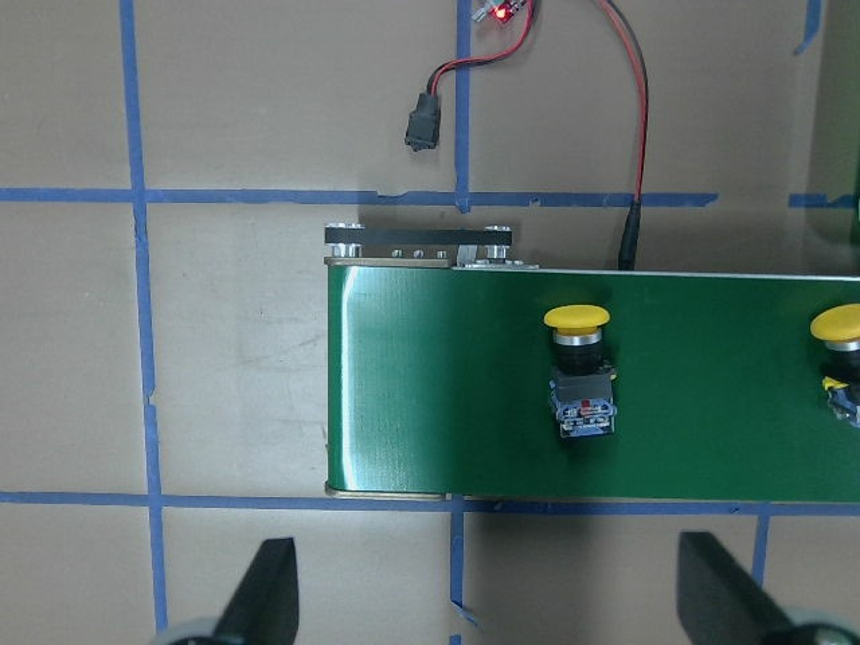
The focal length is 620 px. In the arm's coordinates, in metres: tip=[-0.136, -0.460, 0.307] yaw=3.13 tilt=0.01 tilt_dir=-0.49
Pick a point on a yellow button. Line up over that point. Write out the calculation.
Yellow button: pixel (837, 325)
Going straight down, the gripper lands at: (459, 373)
Gap right in the image ~ 0.234 m
Gap up in the image ~ 0.027 m
Image right, in the arm's axes = (cos(yaw), sin(yaw)) = (cos(3.13), sin(3.13)) = (-1.000, 0.012)
Image up, in the arm's axes = (-sin(yaw), cos(yaw)) = (-0.012, -1.000)
Move = gap right * image right + gap up * image up = 0.234 * (-1.000, 0.012) + 0.027 * (-0.012, -1.000) = (-0.234, -0.024) m
Target = tip + move = (-0.136, -0.460) + (-0.234, -0.024) = (-0.370, -0.484) m
Distance to move = sqrt((-0.234)**2 + (-0.024)**2) = 0.235 m
Lined up before the move (within 0.02 m)? 0.235 >= 0.02, so no
